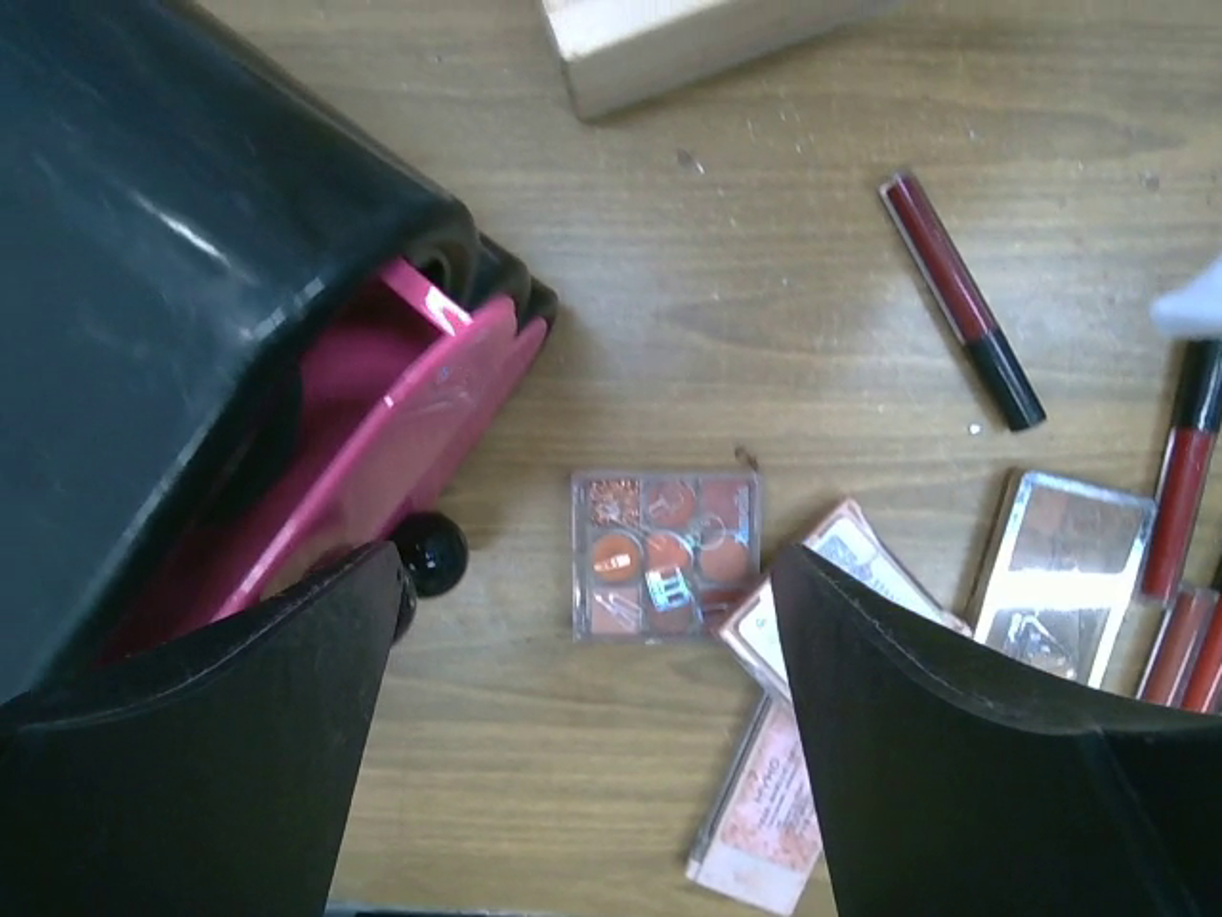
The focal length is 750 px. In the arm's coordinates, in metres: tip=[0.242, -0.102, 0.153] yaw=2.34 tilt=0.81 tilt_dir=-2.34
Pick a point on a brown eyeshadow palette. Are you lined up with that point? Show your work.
Brown eyeshadow palette: pixel (663, 543)
Where the gripper would land if lowered straight down: (612, 495)
Offset right in the image ~ 0.019 m
Offset up in the image ~ -0.017 m
Image right, in the arm's axes = (cos(yaw), sin(yaw)) = (cos(2.34), sin(2.34)) = (-0.696, 0.718)
Image up, in the arm's axes = (-sin(yaw), cos(yaw)) = (-0.718, -0.696)
Move = offset right * image right + offset up * image up = 0.019 * (-0.696, 0.718) + (-0.017) * (-0.718, -0.696) = (-0.001, 0.025) m
Target = tip + move = (0.242, -0.102) + (-0.001, 0.025) = (0.241, -0.077) m
Length of the move = sqrt((-0.001)**2 + 0.025**2) = 0.025 m
Lined up (within 0.02 m)? 0.025 >= 0.02, so no
